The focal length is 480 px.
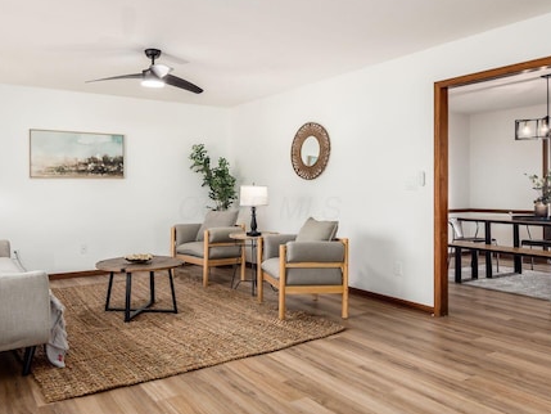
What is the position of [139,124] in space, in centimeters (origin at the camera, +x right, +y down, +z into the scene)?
(-193, -117, 668)

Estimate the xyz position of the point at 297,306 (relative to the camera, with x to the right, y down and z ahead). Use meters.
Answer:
(0.21, 0.97, 4.67)

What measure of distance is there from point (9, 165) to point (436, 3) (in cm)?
505

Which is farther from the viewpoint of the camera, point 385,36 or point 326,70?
point 326,70

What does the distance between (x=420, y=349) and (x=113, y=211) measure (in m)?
4.53

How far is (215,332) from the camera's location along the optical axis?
12.4ft

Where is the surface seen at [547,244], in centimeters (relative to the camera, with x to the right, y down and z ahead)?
(354, 49, 633)

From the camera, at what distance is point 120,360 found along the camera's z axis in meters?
3.14

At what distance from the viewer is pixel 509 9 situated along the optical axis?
3.53 metres

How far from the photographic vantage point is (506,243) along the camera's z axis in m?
8.17

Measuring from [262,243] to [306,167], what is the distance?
1.51 m

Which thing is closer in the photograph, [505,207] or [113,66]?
[113,66]

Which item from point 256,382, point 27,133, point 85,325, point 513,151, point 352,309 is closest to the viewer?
point 256,382

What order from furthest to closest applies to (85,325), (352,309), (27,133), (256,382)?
(27,133)
(352,309)
(85,325)
(256,382)

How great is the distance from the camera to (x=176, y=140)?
7.01m

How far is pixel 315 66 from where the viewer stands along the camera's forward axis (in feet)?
16.6

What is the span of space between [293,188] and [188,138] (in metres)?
1.94

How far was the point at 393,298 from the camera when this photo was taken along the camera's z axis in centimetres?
485

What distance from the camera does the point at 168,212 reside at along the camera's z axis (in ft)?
22.8

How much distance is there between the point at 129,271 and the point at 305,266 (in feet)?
4.97

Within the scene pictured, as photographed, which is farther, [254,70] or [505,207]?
[505,207]

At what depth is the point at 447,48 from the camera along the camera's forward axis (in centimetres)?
434

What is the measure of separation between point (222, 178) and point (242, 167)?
1.40 ft
